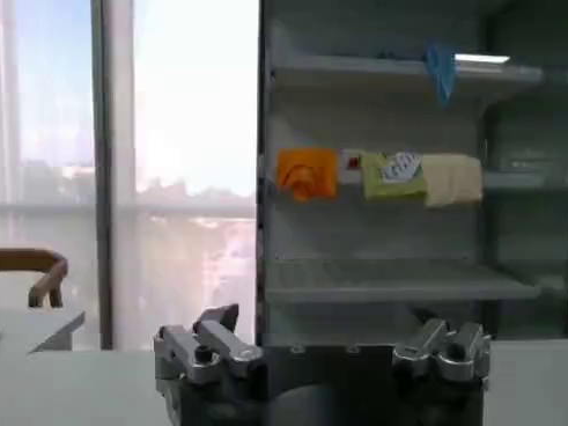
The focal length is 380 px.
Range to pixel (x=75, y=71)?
approximately 1.68 m

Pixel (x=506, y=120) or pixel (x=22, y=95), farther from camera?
pixel (x=22, y=95)

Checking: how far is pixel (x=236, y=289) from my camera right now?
approximately 1.73 m

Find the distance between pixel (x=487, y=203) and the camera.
approximately 1.53 m

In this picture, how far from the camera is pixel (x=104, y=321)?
approximately 1.74 m

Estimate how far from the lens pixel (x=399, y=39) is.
approximately 1.53 m

